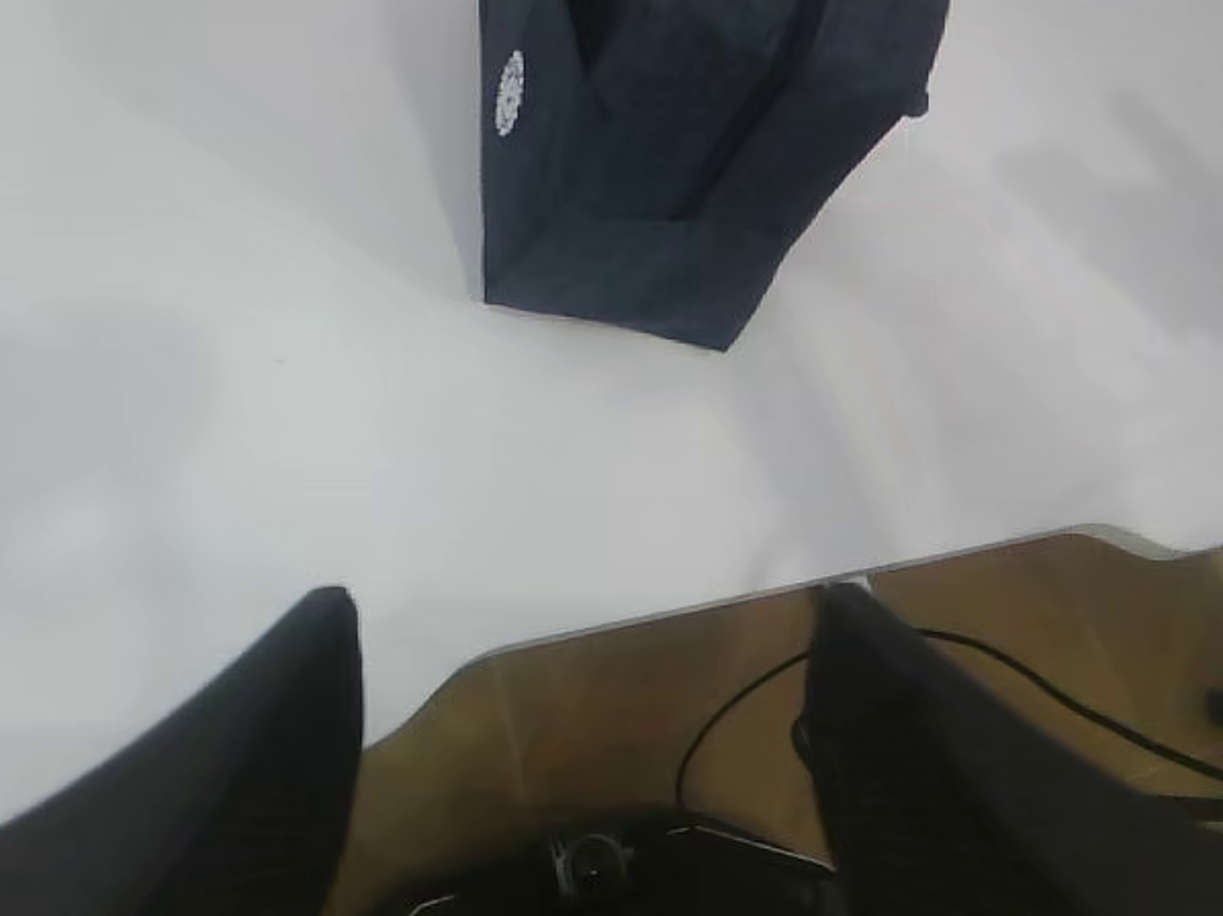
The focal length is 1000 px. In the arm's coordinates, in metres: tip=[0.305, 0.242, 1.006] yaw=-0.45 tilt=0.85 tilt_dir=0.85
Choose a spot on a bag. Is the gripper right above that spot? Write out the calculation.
Bag: at (704, 121)
Going straight down, the gripper lands at: (351, 799)
Offset right in the image ≈ 0.082 m
Offset up in the image ≈ 0.207 m
Image right, in the arm's axes = (cos(yaw), sin(yaw)) = (cos(-0.45), sin(-0.45)) = (0.900, -0.435)
Image up, in the arm's axes = (-sin(yaw), cos(yaw)) = (0.435, 0.900)
Move = offset right × image right + offset up × image up = 0.082 × (0.900, -0.435) + 0.207 × (0.435, 0.900) = (0.164, 0.151) m
Target = tip + move = (0.305, 0.242) + (0.164, 0.151) = (0.469, 0.393) m
Length of the move = √(0.164² + 0.151²) = 0.223 m
Lined up (within 0.02 m)? 0.223 ≥ 0.02, so no
